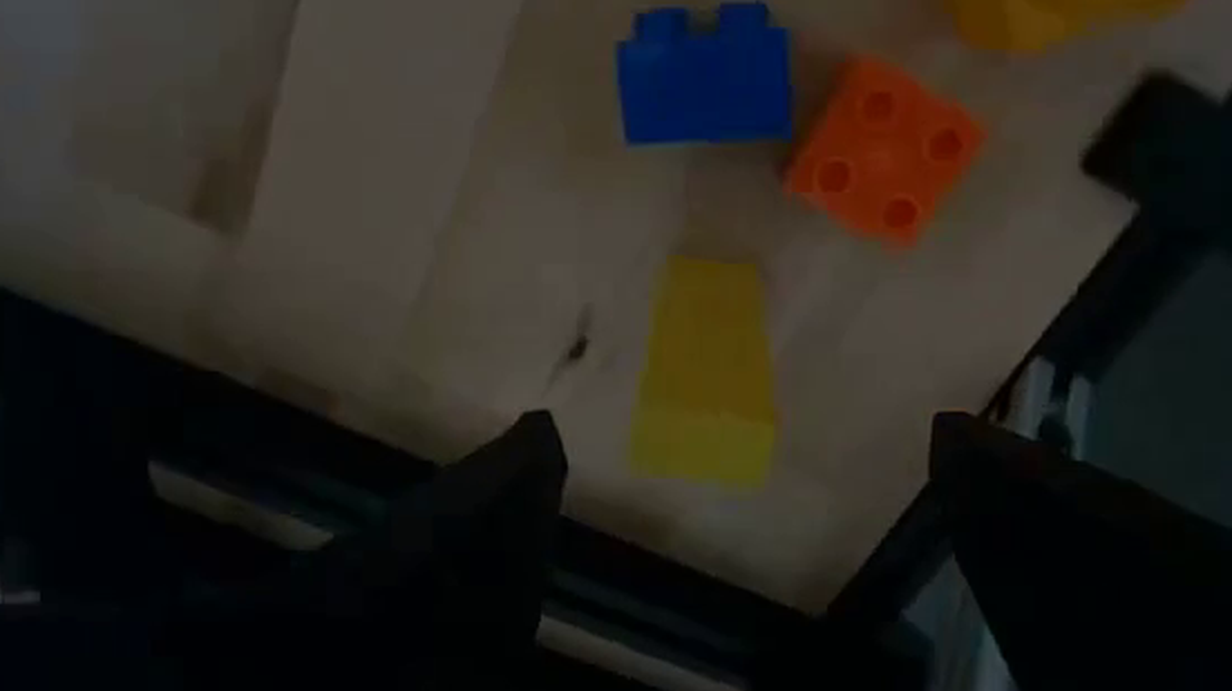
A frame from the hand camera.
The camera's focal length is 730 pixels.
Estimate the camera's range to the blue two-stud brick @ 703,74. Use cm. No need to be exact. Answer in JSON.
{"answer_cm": 13}

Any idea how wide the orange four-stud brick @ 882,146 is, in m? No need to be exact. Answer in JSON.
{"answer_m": 0.03}

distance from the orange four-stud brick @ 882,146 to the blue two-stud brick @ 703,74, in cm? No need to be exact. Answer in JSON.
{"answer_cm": 4}

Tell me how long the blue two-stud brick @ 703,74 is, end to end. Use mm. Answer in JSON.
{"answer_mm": 31}

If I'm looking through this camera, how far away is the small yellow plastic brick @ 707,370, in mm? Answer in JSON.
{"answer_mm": 133}

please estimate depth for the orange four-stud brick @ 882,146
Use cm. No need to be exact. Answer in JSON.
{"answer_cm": 15}

